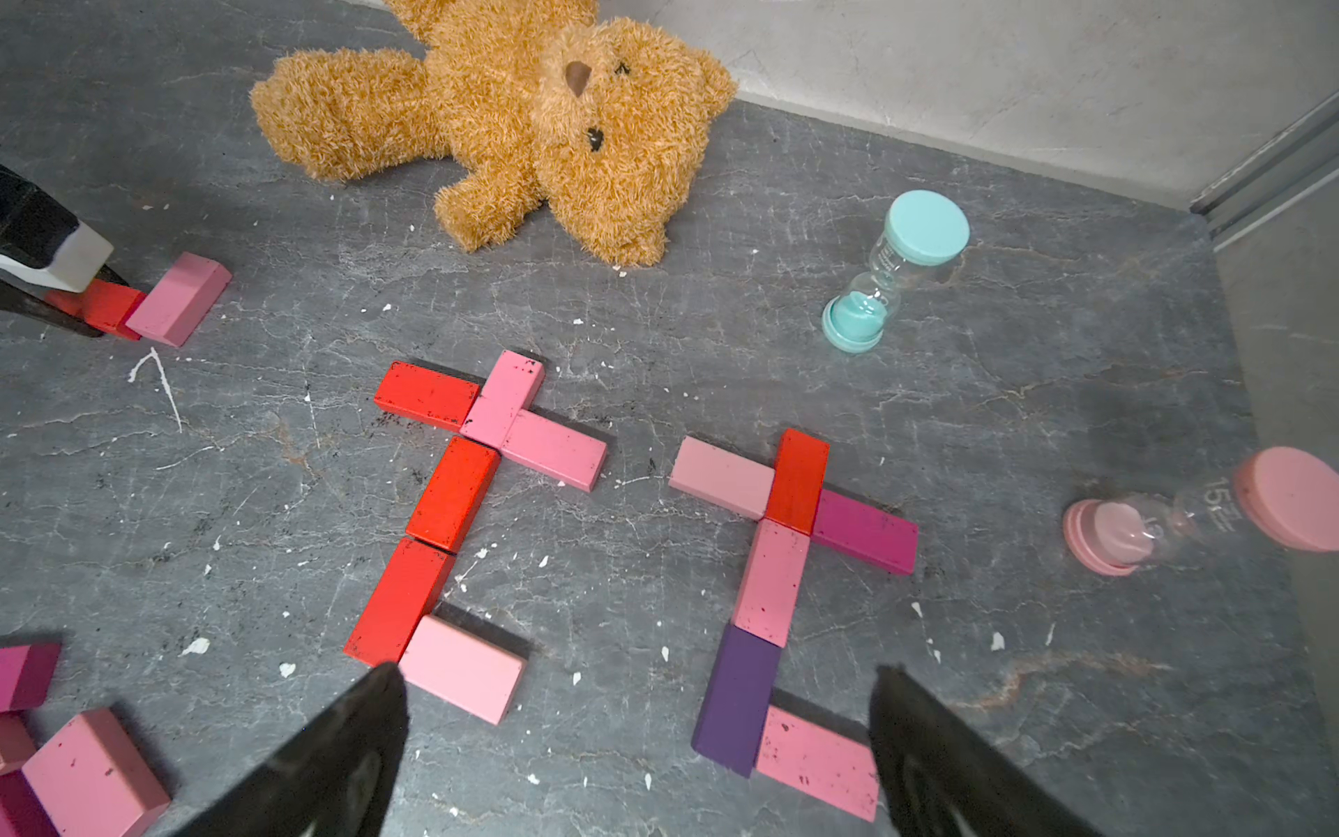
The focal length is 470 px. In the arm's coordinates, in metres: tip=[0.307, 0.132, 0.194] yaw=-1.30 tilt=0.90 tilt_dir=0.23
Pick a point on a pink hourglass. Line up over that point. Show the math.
Pink hourglass: at (1189, 514)
Going straight down, the gripper lands at: (630, 665)
Offset right in the image ~ 0.282 m
Offset up in the image ~ 0.067 m
Image right, in the arm's axes = (cos(yaw), sin(yaw)) = (cos(-1.30), sin(-1.30)) = (0.267, -0.964)
Image up, in the arm's axes = (-sin(yaw), cos(yaw)) = (0.964, 0.267)
Move = offset right * image right + offset up * image up = 0.282 * (0.267, -0.964) + 0.067 * (0.964, 0.267) = (0.140, -0.254) m
Target = tip + move = (0.307, 0.132) + (0.140, -0.254) = (0.447, -0.122) m
Distance to move = sqrt(0.140**2 + (-0.254)**2) = 0.290 m
Lined up before the move (within 0.02 m)? 0.290 >= 0.02, so no
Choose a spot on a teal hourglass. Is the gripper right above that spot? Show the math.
Teal hourglass: at (890, 267)
Going straight down, the gripper lands at: (630, 665)
Offset right in the image ~ 0.147 m
Offset up in the image ~ 0.198 m
Image right, in the arm's axes = (cos(yaw), sin(yaw)) = (cos(-1.30), sin(-1.30)) = (0.267, -0.964)
Image up, in the arm's axes = (-sin(yaw), cos(yaw)) = (0.964, 0.267)
Move = offset right * image right + offset up * image up = 0.147 * (0.267, -0.964) + 0.198 * (0.964, 0.267) = (0.230, -0.089) m
Target = tip + move = (0.307, 0.132) + (0.230, -0.089) = (0.537, 0.043) m
Distance to move = sqrt(0.230**2 + (-0.089)**2) = 0.247 m
Lined up (within 0.02 m)? 0.247 >= 0.02, so no
